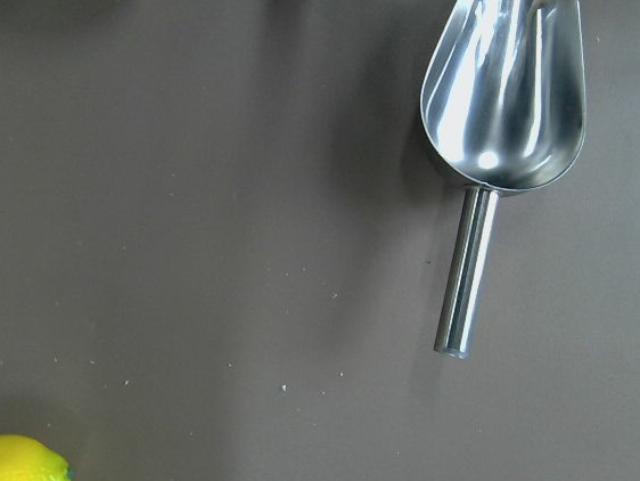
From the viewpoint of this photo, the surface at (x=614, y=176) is 34 cm away.
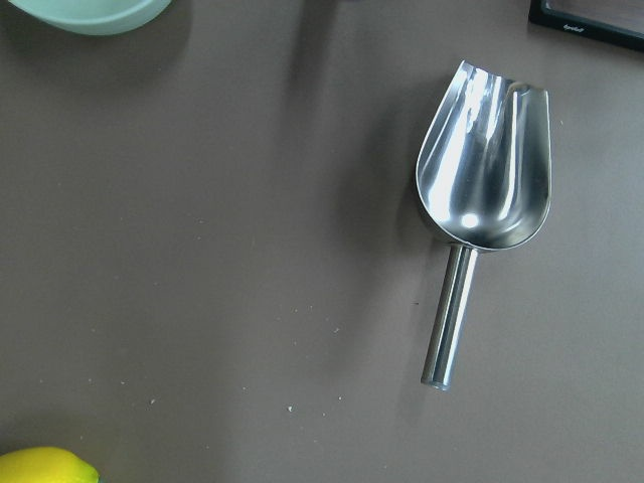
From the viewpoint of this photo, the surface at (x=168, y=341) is 33 cm away.
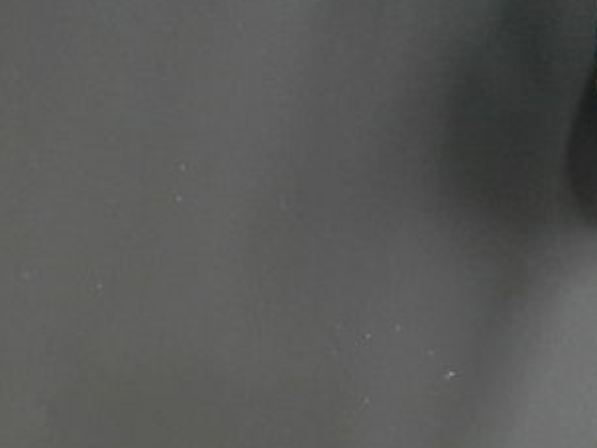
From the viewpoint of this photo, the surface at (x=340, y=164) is 34 cm away.
